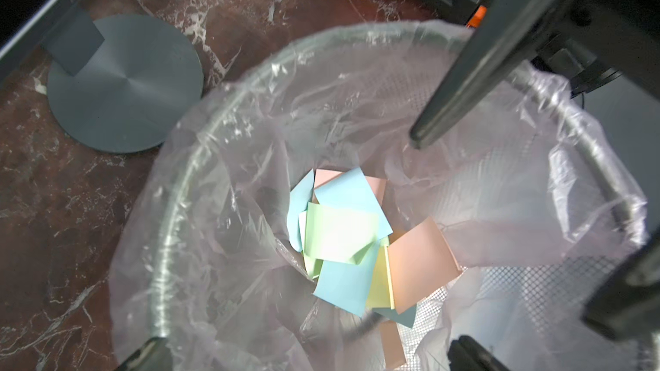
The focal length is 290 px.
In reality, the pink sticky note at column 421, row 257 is 58 mm wide.
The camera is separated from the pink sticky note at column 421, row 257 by 259 mm.
